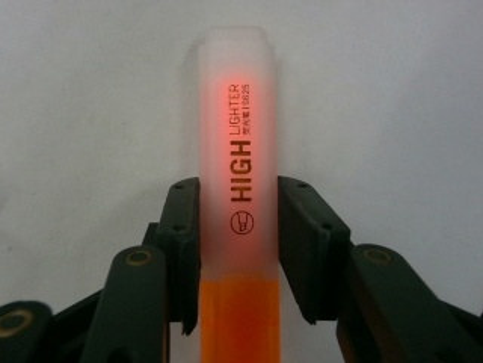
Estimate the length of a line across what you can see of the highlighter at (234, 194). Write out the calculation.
True size ≈ 2.0 cm
Edge pixels: (201, 195), (276, 194)
Apparent size = √((276 − 201)² + (195 − 194)²) = 75 px
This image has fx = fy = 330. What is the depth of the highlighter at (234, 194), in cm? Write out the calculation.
Distance = focal length × true size / apparent size = 330 × 2.0 / 75 = 8.8 cm
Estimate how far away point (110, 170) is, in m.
0.114
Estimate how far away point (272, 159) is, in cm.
8.7
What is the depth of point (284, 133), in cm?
11.6
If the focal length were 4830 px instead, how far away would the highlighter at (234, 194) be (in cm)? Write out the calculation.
Distance = focal length × true size / apparent size = 4830 × 2.0 / 75 = 128.8 cm
